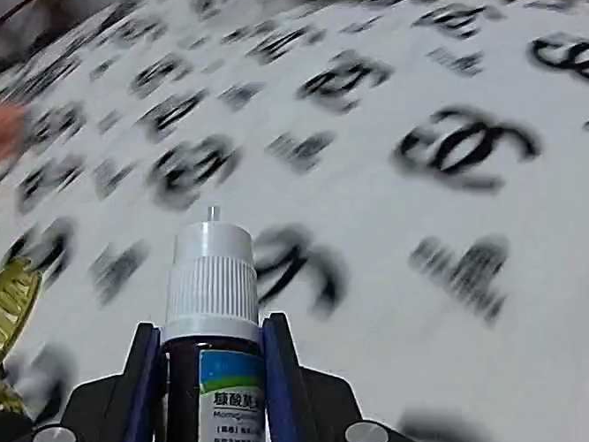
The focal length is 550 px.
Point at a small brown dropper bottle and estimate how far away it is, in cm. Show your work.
Position in the image: (215, 407)
Edge pixels: (163, 356), (261, 356)
Apparent size = 261 - 163 = 98 px
Real size ≈ 2.0 cm
Depth = focal length × real size / apparent size = 550 × 2.0 / 98 = 11.2 cm
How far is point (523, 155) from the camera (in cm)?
33.5
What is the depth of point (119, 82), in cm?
87.1
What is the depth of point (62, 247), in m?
0.503
